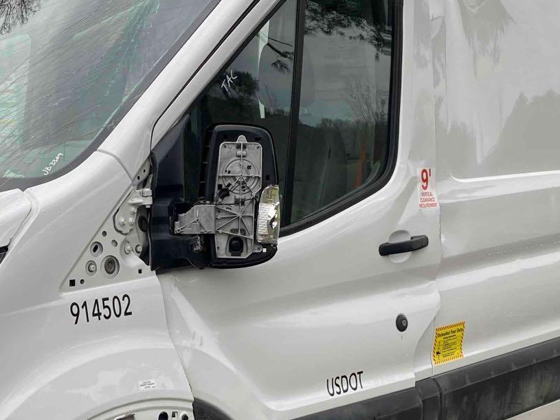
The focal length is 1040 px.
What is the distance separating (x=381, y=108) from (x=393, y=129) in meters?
0.09

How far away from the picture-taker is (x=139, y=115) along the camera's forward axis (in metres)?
2.90

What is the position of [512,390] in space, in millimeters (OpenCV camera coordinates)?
(935, 734, 4283)

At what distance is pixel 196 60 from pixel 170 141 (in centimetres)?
27

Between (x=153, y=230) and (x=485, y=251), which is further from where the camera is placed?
(x=485, y=251)

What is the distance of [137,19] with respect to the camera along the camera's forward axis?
10.7 ft

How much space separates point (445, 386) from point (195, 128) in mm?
1507

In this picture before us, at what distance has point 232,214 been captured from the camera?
2.88 meters

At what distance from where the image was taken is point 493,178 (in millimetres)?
4190

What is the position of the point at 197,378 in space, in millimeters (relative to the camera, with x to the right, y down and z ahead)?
(-238, 487, 2981)

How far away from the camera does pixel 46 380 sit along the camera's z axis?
259 centimetres

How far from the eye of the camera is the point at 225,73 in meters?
3.12

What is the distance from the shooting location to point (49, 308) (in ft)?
8.65

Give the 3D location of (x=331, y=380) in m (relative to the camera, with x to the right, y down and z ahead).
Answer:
(0.17, 0.56, 3.44)

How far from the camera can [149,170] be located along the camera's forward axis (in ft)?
9.48

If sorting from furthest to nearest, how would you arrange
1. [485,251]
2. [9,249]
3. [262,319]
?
[485,251] → [262,319] → [9,249]

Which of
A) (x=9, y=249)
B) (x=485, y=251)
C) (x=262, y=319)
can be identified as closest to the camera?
(x=9, y=249)

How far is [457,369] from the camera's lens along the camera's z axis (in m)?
4.00

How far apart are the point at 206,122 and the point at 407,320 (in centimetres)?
115

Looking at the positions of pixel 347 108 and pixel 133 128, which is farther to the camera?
pixel 347 108

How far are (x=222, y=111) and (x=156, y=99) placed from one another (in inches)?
10.0

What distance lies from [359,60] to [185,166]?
0.92 metres

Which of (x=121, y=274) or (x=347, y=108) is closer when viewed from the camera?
(x=121, y=274)
